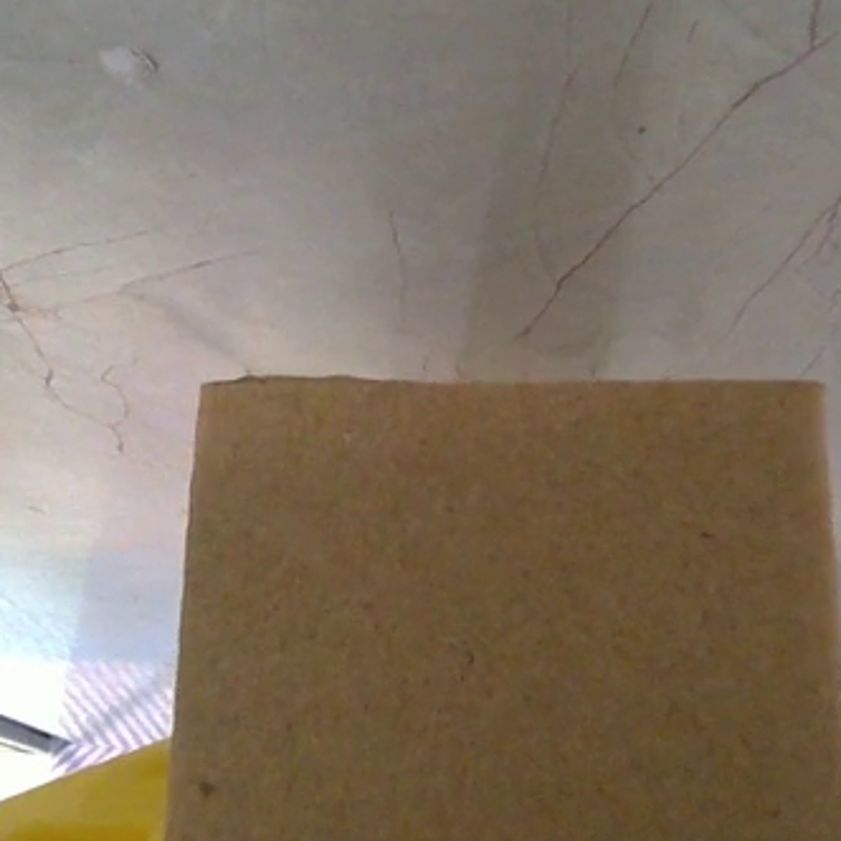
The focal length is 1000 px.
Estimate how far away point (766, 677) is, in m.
0.065
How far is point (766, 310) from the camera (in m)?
0.129
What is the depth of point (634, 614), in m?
0.066
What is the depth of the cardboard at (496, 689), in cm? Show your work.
Real span ≈ 4.4 cm
Edge pixels: (178, 689), (839, 689)
Span in the image = 839 − 178 = 661 px
Depth = focal length × real span / span in the image = 1000 × 4.4 / 661 = 6.7 cm
